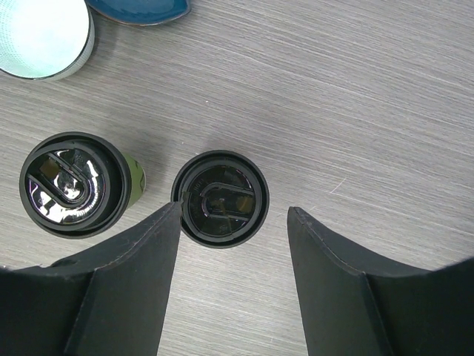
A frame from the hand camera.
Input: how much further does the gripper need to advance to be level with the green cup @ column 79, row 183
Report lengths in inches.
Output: 2.4 inches
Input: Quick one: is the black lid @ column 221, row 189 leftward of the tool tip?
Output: Yes
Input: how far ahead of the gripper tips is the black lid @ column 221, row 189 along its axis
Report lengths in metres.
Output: 0.075 metres
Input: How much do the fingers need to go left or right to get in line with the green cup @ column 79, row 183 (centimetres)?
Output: Left by 12.4 centimetres
